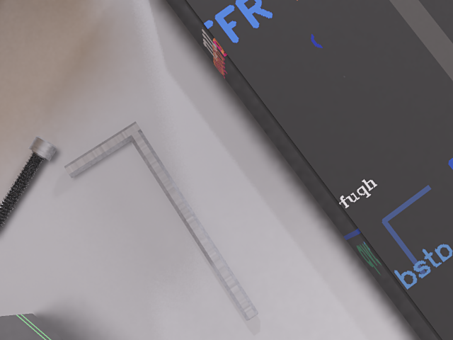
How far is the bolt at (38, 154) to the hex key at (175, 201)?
approx. 2.2 inches
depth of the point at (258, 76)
approx. 12.8 inches
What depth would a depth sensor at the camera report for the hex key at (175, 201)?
approx. 13.8 inches
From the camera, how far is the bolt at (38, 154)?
approx. 13.7 inches
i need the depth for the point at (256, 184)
approx. 14.0 inches
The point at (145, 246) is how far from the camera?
approx. 13.9 inches
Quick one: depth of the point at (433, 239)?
approx. 12.5 inches
